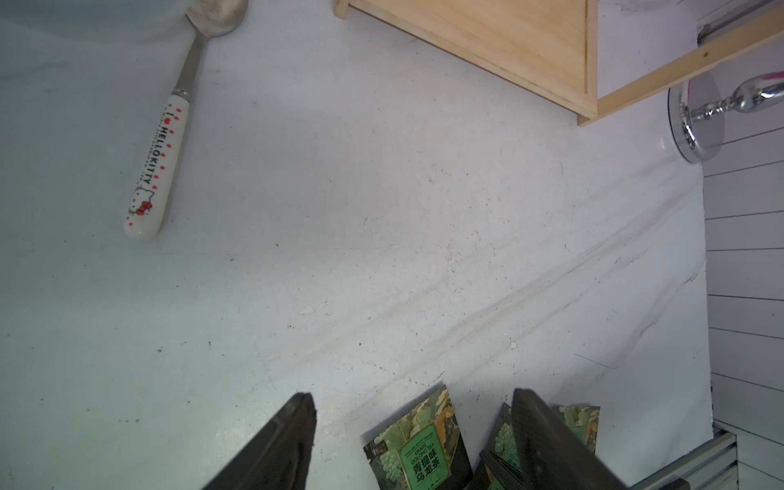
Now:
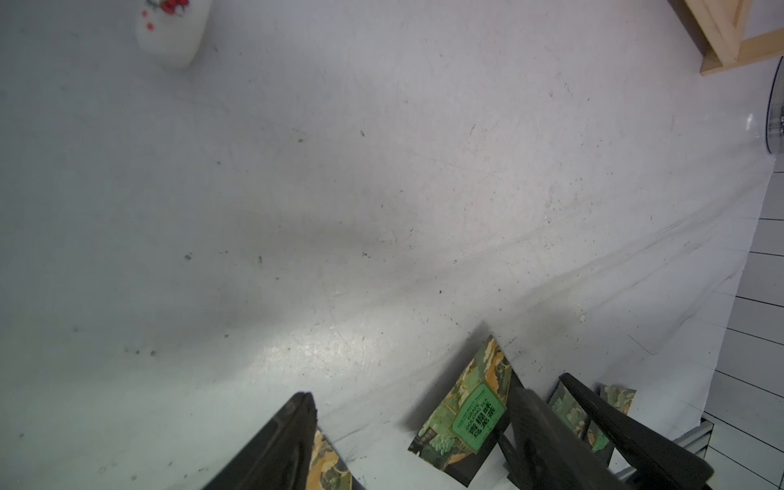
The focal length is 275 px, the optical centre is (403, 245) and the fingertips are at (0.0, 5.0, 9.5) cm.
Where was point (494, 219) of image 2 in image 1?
[399, 280]
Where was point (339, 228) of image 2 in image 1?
[266, 311]
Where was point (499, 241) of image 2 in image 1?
[407, 295]
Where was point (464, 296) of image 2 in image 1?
[384, 344]
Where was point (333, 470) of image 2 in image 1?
out of view
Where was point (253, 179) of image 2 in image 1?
[201, 291]
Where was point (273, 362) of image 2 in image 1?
[225, 417]
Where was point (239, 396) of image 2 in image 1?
[200, 447]
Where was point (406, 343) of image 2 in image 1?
[336, 390]
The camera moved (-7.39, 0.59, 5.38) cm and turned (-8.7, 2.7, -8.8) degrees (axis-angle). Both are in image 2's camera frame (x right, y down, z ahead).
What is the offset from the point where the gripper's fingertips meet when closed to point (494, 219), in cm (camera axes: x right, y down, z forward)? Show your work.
Same point in image 1: (399, 280)
Lens distortion: small
Corrected for the turn = (399, 280) rotated by (8.7, -2.7, 8.8) degrees = (384, 236)
Shift in x = 384 − 494 = -110 px
Pixels from centre = 384 − 403 = -19 px
Depth = (focal length × move right − pixels from centre × move ahead) / shift = (275 × (-7.39) − (-19) × 5.38) / (-110) = (-2032.25 − (-102.22)) / (-110) = -1930.03 / (-110) = 17.5 cm
Right of the camera ≈ 5.8 cm
Down from the camera ≈ -1.5 cm
Offset = (right, down, depth) − fingertips = (5.8, -1.5, 17.5) − (0.0, 5.0, 9.5) = (5.8, -6.5, 8.0) cm
Between the fingers? no
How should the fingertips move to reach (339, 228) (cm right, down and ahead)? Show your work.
Same point in image 1: (266, 311)
Lens distortion: small
Corrected for the turn = (266, 311) rotated by (8.7, -2.7, 8.8) degrees = (247, 247)
Shift in x = 247 − 339 = -92 px
Pixels from centre = 247 − 403 = -156 px
Depth = (focal length × move right − pixels from centre × move ahead) / shift = (275 × (-7.39) − (-156) × 5.38) / (-92) = (-2032.25 − (-839.28)) / (-92) = -1192.97 / (-92) = 13.0 cm
Right of the camera = (x − centre x) × depth / focal length = (339 − 403) × 13.0 / 275 = -3.0 cm
Down from the camera = (y − centre y) × depth / focal length = (228 − 245) × 13.0 / 275 = -0.8 cm
Offset = (right, down, depth) − fingertips = (-3.0, -0.8, 13.0) − (0.0, 5.0, 9.5) = (-3.0, -5.8, 3.5) cm
Between the fingers? no
